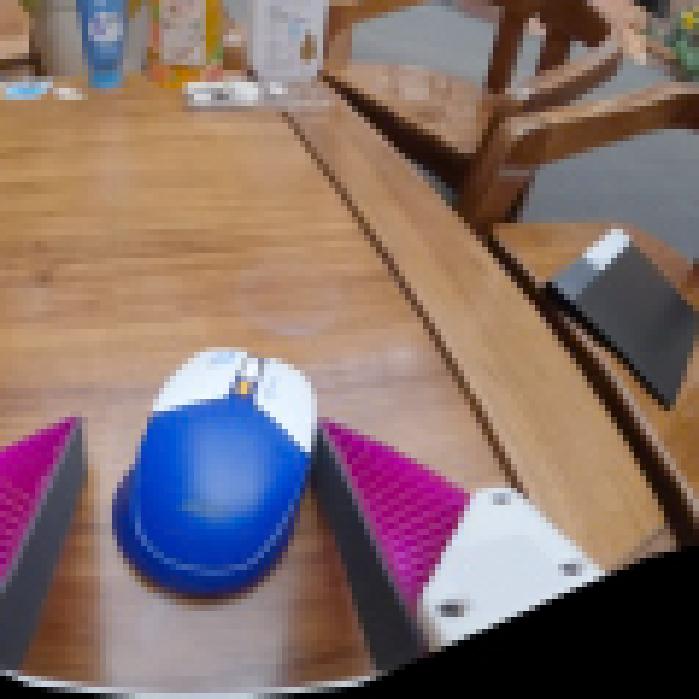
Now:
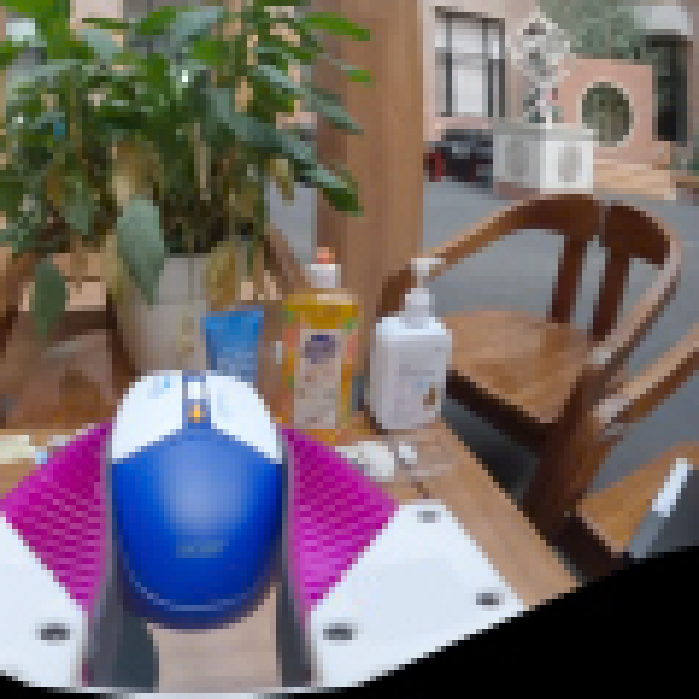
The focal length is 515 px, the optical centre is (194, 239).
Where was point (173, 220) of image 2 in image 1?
out of view
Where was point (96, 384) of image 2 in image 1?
hidden
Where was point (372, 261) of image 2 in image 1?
hidden
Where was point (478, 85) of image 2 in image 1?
out of view
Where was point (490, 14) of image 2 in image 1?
out of view
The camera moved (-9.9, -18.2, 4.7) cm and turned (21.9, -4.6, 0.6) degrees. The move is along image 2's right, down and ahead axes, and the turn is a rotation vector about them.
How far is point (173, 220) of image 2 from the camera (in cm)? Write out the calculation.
Match in image 1: out of view, so can't triangulate
Depth ≈ 98.2 cm
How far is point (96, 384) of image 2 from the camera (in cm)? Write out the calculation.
Match in image 1: hidden, so can't triangulate
Depth ≈ 107.7 cm
